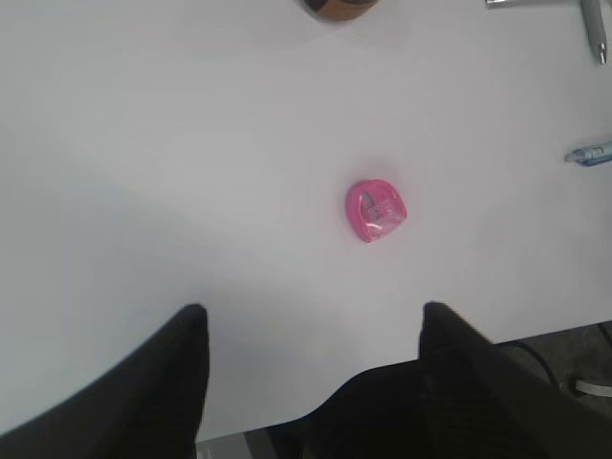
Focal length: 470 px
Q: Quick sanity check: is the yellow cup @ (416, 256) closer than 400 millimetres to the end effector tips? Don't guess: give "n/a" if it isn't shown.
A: n/a
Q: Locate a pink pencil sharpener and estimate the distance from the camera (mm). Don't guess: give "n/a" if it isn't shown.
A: (376, 210), 318 millimetres
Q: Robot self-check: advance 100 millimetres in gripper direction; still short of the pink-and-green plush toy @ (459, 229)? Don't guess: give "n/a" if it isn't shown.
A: n/a
